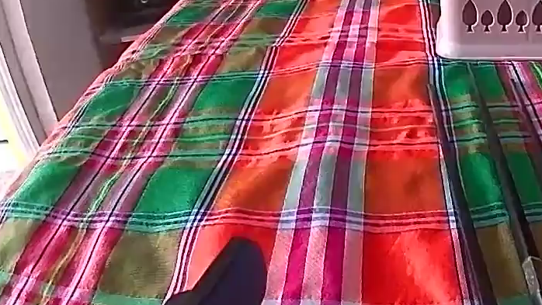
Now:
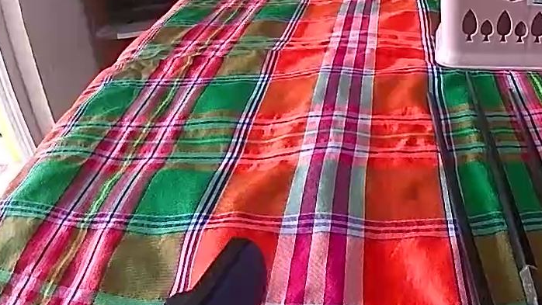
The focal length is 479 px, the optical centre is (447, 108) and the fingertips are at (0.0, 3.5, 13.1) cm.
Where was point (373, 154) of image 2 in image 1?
[373, 146]
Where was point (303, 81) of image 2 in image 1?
[303, 76]
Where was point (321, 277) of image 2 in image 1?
[318, 272]
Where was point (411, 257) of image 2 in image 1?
[412, 250]
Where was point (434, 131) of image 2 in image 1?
[434, 123]
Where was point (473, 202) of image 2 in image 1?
[474, 193]
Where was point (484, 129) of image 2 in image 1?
[485, 119]
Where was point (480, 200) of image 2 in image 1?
[481, 191]
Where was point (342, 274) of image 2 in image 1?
[341, 268]
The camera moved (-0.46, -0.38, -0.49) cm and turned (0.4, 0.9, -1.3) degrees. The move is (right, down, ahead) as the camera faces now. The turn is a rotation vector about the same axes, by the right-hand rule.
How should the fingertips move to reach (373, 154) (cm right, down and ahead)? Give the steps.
Match in image 1: (373, 146)
Lens distortion: small
Without the rotation = (373, 146) rotated by (-0.4, -0.9, 1.3) degrees = (364, 148)
Parallax in x = 364 − 373 = -9 px, too small to triangulate
Depth by eye ≈ 28.6 cm
Right of the camera = (x − centre x) × depth / focal length = (373 − 447) × 28.6 / 479 = -4.4 cm
Down from the camera = (y − centre y) × depth / focal length = (154 − 108) × 28.6 / 479 = 2.7 cm
From the fingertips = (right, down, depth) − fingertips = (-4.4, 2.7, 28.6) − (0.0, 3.5, 13.1) = (-4.4, -0.8, 15.5) cm
Between the fingers? no
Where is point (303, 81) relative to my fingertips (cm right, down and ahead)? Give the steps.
Match in image 1: (303, 76)
Lens distortion: small
Without the rotation = (303, 76) rotated by (-0.4, -0.9, 1.3) degrees = (296, 76)
Parallax in x = 296 − 303 = -7 px, too small to triangulate
Depth by eye ≈ 35.7 cm
Right of the camera ≈ -11.1 cm
Down from the camera ≈ -2.1 cm
From the fingertips = (right, down, depth) − fingertips = (-11.1, -2.1, 35.7) − (0.0, 3.5, 13.1) = (-11.1, -5.6, 22.6) cm
Between the fingers? no
